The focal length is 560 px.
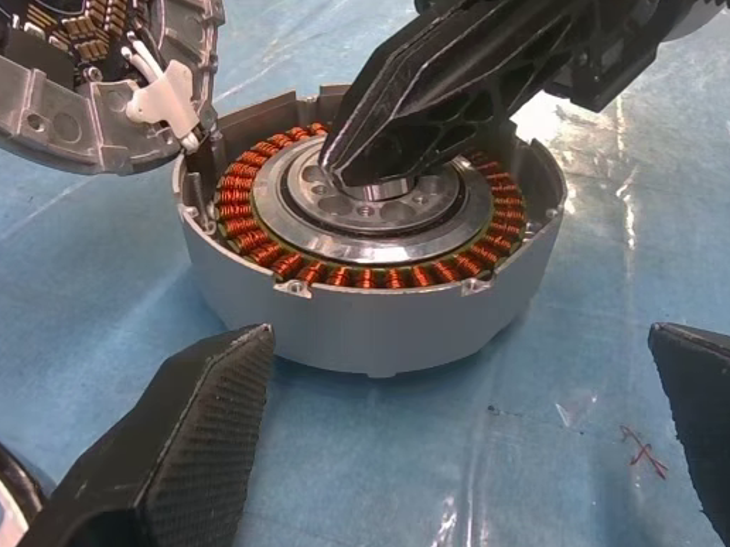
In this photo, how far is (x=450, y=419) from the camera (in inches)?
5.15

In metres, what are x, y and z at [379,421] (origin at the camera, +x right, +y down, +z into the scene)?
(0.004, 0.035, 0.130)

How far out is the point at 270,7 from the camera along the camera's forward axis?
0.364 m

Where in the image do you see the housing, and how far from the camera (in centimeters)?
[369, 250], 11.5 centimeters

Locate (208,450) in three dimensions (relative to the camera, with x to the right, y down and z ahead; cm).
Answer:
(-2.0, 2.4, 7.3)

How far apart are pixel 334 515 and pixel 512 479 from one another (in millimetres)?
40

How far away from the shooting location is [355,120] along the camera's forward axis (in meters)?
0.117

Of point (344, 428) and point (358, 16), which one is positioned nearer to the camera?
point (344, 428)

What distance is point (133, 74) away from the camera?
0.411ft

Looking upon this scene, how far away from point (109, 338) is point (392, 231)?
0.080 m

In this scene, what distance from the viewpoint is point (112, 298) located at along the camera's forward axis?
0.509 ft

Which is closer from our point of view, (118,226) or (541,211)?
(541,211)

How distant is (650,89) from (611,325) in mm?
173

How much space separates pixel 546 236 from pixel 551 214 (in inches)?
0.47

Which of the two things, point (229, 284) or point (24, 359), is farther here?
point (24, 359)

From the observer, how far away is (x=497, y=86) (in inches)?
4.48

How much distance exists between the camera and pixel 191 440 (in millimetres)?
69

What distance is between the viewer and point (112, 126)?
115 millimetres
